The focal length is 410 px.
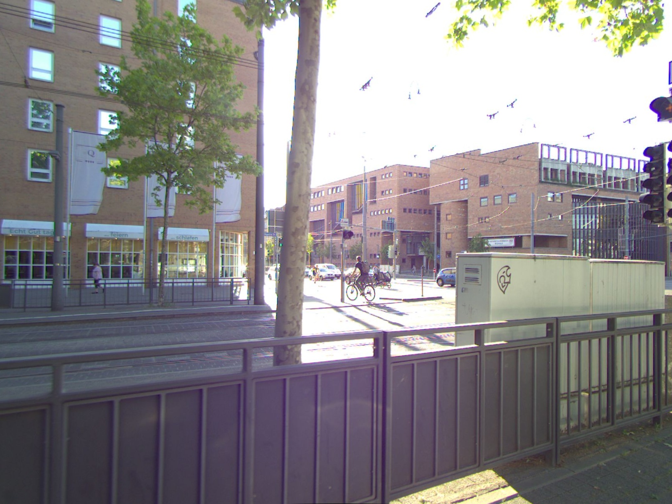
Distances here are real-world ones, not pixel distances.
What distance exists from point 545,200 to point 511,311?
69.4m

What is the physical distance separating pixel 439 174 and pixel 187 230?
195 feet

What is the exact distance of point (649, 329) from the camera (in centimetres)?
353

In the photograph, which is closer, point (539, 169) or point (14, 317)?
point (14, 317)

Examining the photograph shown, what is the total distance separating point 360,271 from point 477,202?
58756 mm

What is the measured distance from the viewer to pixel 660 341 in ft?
13.5

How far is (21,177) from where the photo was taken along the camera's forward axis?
2333cm

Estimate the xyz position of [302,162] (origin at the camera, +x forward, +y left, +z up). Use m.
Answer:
(2.59, 0.21, 0.53)

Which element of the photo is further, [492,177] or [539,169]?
[492,177]

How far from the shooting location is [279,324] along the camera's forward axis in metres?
10.3

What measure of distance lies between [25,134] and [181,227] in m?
9.41

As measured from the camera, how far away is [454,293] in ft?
10.5

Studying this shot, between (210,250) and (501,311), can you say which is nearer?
(501,311)

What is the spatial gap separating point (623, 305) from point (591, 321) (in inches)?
19.3

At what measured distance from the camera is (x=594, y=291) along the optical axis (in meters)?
3.49

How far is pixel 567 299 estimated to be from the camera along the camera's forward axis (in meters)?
3.31

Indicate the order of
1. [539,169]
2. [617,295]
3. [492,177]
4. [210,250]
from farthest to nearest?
[492,177] > [539,169] > [210,250] > [617,295]

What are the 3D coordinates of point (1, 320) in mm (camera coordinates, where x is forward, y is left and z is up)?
(10179, 8101, -1589)

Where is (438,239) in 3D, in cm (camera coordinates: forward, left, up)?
(7087, -1761, 205)

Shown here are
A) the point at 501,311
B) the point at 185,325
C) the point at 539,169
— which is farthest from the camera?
the point at 539,169

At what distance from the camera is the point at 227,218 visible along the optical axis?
77.4 feet

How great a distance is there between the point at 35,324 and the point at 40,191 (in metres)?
17.4

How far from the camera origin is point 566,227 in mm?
65964
